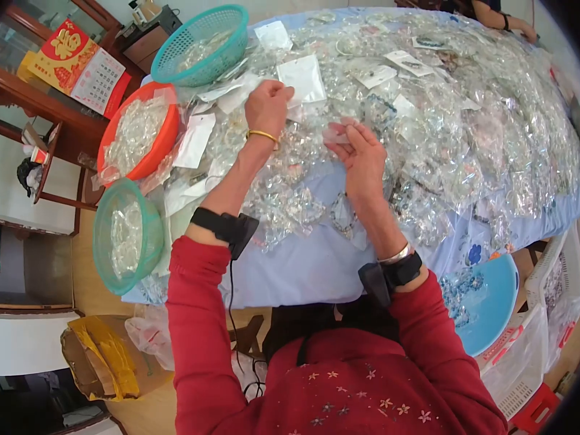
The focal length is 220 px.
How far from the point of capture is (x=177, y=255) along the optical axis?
0.240 meters

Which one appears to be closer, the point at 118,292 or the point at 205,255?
the point at 205,255

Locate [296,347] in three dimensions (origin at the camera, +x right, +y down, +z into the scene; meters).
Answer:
(0.017, 0.279, 0.421)

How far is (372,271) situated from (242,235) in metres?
0.191

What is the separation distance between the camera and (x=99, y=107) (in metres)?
0.764

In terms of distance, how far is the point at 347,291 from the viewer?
34.3 centimetres

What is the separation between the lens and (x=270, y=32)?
0.432 m

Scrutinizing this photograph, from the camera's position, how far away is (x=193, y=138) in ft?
1.305

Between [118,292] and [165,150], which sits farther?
[165,150]

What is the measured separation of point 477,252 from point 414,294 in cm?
18.1

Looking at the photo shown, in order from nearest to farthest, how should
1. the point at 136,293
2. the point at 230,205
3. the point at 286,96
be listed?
the point at 230,205 → the point at 286,96 → the point at 136,293

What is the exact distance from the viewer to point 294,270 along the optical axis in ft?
1.206

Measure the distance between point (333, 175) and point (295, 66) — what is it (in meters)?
0.244

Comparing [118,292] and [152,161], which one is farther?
[152,161]

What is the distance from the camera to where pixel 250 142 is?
28.1 cm

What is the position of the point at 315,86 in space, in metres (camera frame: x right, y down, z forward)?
(0.051, -0.243, 0.362)

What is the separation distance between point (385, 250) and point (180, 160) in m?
0.404

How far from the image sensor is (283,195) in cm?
37.5

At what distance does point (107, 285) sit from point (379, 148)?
0.564 m

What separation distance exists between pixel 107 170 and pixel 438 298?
2.386 ft

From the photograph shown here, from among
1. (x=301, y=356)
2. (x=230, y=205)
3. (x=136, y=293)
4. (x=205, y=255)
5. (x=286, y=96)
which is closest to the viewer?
(x=205, y=255)

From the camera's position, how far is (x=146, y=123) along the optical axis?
360 millimetres

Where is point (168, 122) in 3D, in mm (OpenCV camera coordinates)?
(-251, -199, 382)
